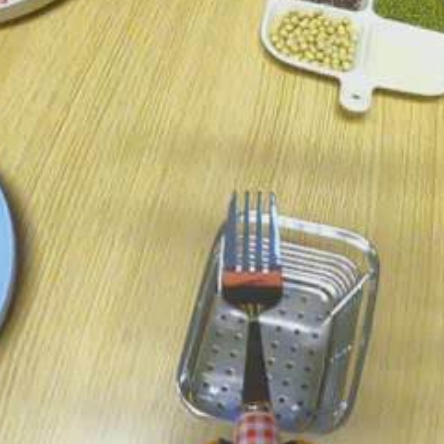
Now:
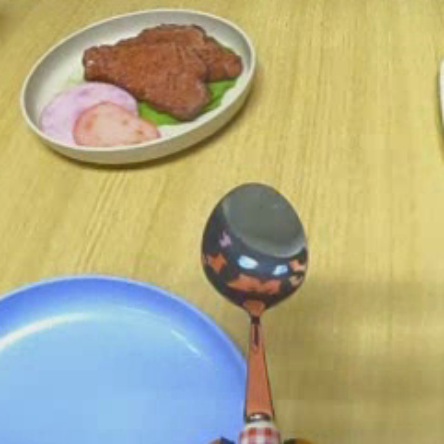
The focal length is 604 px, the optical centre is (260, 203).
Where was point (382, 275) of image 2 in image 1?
[163, 149]
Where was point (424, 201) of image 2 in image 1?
[226, 82]
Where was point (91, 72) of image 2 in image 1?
out of view
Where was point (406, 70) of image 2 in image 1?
out of view
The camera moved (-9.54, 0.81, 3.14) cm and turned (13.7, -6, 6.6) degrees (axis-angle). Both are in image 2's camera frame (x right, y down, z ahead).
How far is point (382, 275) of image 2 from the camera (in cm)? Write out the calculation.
In image 1: (163, 149)
Lens distortion: too large to triangulate
Estimated depth ≈ 35.5 cm
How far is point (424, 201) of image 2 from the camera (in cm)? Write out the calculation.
In image 1: (226, 82)
Lens distortion: too large to triangulate
Estimated depth ≈ 39.1 cm
